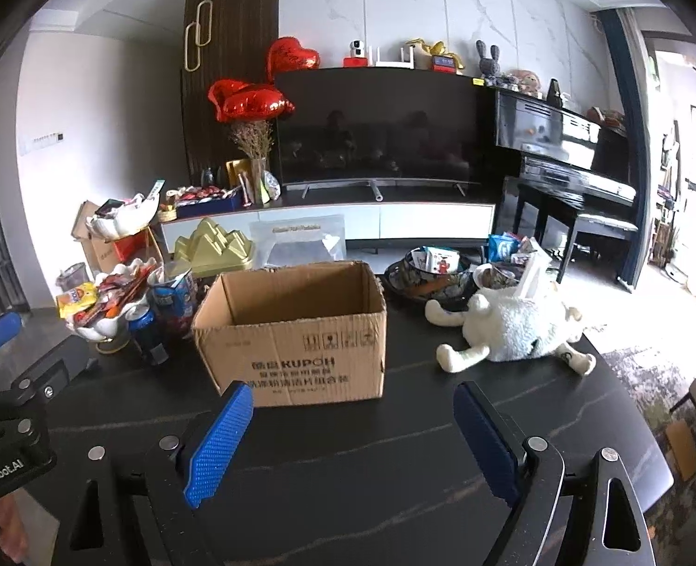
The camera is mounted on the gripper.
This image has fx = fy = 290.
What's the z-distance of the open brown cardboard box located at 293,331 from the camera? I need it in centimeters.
~30.9 centimetres

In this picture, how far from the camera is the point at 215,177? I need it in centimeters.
~164.7 centimetres

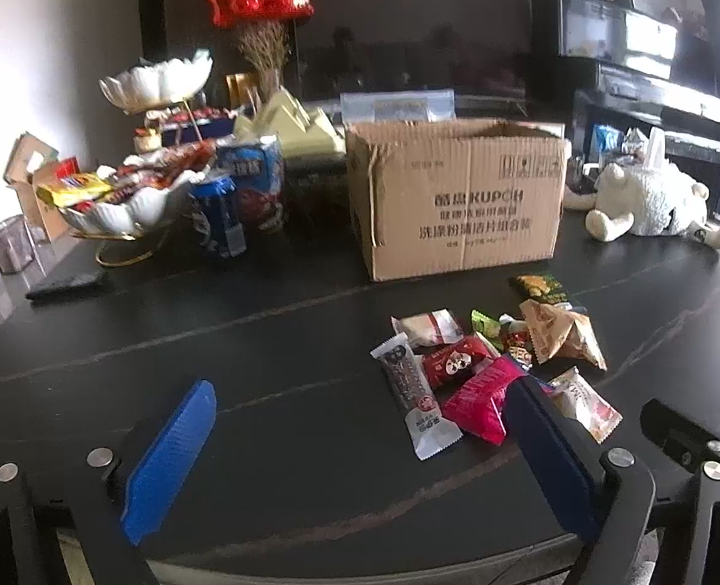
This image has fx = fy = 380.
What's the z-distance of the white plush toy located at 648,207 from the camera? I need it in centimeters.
~44.5 centimetres

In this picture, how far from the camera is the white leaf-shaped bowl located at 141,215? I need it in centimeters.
~41.9 centimetres

